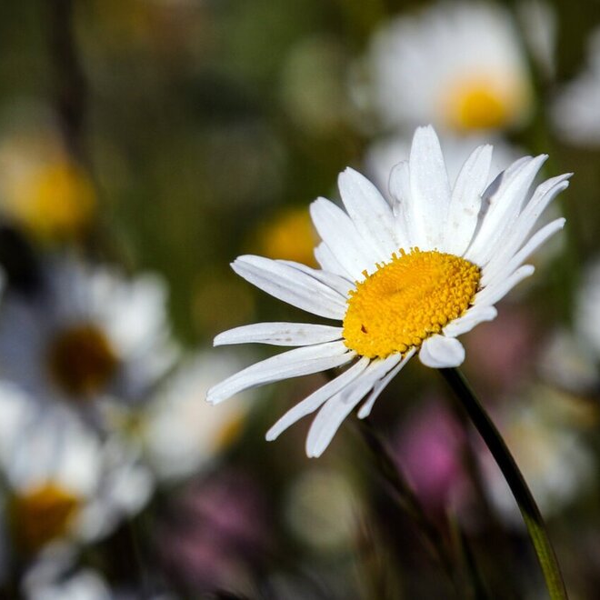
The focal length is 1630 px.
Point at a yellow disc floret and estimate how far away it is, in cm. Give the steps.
Position in the image: (407, 301)
Edge pixels: (345, 339), (475, 265)
Span in pixels = √((475 − 345)² + (339 − 265)²) = 150 px
Physical span ≈ 1.5 cm
Distance from the camera = focal length × physical span / span in pixels = 1630 × 1.5 / 150 = 16.3 cm
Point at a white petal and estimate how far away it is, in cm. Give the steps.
Position in the image: (282, 369)
Edge pixels: (207, 393), (347, 349)
Span in pixels = √((347 − 207)² + (393 − 349)²) = 147 px
Physical span ≈ 1.5 cm
Distance from the camera = focal length × physical span / span in pixels = 1630 × 1.5 / 147 = 16.6 cm
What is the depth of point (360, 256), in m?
0.181
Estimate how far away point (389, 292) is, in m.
0.169
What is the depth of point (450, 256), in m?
0.170
